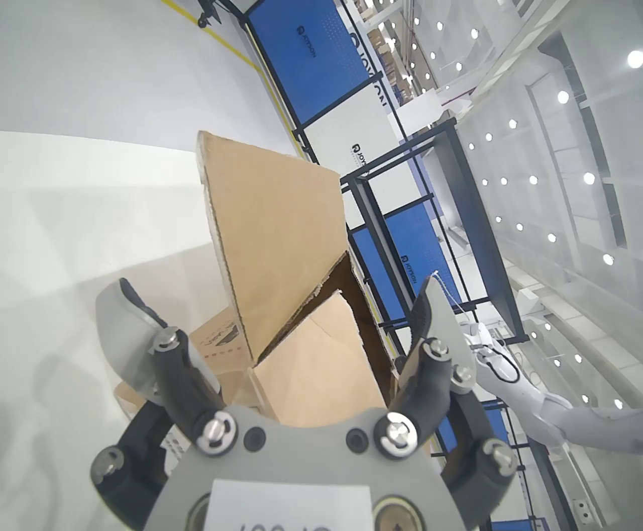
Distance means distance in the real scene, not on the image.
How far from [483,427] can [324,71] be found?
11.129 feet

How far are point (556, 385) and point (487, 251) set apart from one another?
6004 mm

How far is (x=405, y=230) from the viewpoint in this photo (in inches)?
111.76

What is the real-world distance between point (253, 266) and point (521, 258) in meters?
6.940

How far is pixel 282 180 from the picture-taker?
0.570ft

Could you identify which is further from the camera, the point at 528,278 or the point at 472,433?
the point at 528,278

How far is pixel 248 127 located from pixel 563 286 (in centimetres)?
637.3

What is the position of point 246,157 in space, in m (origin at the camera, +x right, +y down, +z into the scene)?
(-0.034, -0.063, 0.132)

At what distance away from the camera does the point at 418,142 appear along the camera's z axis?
29.33 inches

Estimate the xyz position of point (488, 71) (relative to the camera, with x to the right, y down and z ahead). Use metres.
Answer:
(3.187, -3.500, 3.904)

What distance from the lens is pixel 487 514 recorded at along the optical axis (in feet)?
0.172

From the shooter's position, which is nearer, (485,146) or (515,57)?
(515,57)

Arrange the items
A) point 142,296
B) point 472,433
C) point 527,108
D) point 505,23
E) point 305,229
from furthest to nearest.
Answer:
1. point 527,108
2. point 505,23
3. point 142,296
4. point 305,229
5. point 472,433

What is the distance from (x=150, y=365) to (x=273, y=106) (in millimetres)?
3269

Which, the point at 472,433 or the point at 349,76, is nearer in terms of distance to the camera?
the point at 472,433

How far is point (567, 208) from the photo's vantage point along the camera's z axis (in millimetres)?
3880

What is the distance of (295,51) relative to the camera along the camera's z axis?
8.631 ft

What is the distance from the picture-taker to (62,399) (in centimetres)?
16.6

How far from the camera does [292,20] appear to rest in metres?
2.547

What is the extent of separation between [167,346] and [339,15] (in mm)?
3577

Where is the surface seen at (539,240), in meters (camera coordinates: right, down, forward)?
(4.743, -0.599, 4.646)

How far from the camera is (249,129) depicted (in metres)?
2.057

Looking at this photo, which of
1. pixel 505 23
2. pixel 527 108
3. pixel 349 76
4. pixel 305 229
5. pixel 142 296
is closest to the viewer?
pixel 305 229
